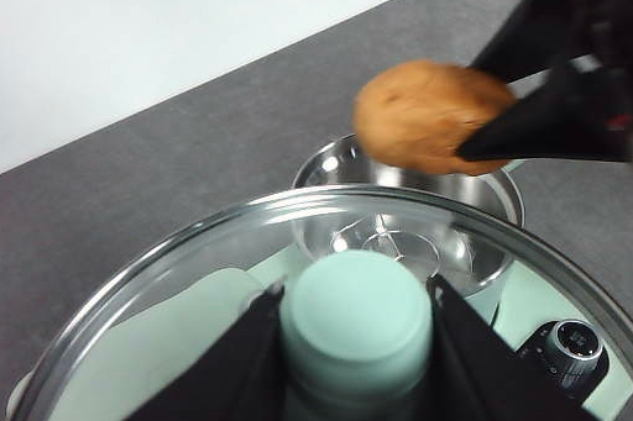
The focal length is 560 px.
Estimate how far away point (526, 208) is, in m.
0.564
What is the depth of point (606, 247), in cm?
52.7
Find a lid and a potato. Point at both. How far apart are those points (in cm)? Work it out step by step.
Lid: pixel (158, 314), depth ≈ 16.0 cm
Potato: pixel (423, 106), depth ≈ 27.0 cm
Difference in the image plane ≈ 11.3 cm
Depth difference = 27.0 − 16.0 = 11.0 cm
Total distance = √(difference in the image plane² + depth difference²) = √(11.3² + 11.0²) = 15.8 cm
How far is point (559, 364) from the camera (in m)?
0.367
